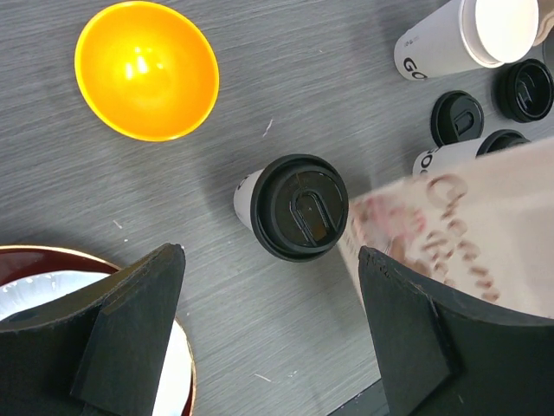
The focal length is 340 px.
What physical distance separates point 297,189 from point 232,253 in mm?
145

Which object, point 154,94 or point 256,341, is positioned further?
point 256,341

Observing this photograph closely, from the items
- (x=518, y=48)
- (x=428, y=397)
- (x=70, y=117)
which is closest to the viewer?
(x=428, y=397)

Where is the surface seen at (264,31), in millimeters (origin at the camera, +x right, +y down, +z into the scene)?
(-15, -195, 369)

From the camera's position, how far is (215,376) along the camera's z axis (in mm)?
382

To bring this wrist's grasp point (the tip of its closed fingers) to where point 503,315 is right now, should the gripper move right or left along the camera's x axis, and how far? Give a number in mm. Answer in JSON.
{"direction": "right", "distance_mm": 52}

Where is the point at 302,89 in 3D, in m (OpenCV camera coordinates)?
(0.028, -0.139, 0.392)

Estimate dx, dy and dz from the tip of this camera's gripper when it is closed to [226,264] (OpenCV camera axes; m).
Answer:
(-0.053, 0.042, 0.226)

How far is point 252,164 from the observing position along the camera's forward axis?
0.377 meters

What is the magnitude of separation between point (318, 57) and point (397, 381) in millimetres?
373

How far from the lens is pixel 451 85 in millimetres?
477

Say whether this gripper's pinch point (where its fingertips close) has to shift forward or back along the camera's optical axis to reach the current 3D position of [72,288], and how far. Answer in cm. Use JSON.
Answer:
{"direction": "forward", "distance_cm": 13.3}

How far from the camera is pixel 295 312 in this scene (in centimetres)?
41.4

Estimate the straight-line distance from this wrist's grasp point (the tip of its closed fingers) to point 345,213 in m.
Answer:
0.146

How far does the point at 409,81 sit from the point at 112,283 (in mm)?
458

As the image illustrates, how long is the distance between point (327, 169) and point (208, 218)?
151 mm

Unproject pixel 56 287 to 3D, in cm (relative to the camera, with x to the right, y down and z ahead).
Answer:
(-18.3, 6.4, 27.8)

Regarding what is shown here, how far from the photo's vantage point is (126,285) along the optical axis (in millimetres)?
96

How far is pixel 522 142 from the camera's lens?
1.172 feet

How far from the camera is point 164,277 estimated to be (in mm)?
124

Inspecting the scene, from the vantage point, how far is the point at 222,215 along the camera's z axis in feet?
1.212

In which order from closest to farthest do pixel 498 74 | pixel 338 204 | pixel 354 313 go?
pixel 338 204, pixel 354 313, pixel 498 74

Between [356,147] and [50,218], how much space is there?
339mm

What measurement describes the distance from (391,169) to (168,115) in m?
0.289

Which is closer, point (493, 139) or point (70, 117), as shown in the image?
point (70, 117)

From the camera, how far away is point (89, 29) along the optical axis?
258 millimetres

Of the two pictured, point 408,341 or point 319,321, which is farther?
point 319,321
